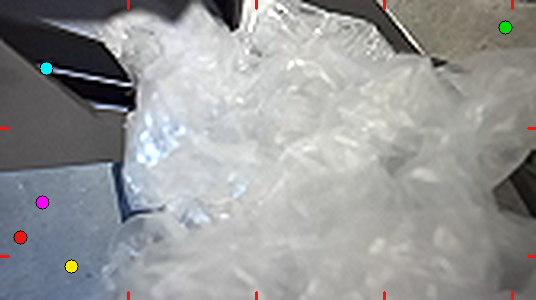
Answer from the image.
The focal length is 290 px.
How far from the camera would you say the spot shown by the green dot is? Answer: 65.2 cm
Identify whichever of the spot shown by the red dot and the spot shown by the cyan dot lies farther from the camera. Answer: the spot shown by the red dot
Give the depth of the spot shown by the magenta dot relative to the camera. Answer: 112.6 cm
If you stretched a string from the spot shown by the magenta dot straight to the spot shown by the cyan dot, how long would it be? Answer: 124.5 cm
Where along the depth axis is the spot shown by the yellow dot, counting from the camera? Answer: 117.4 cm
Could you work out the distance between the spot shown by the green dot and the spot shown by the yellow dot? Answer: 161.7 cm
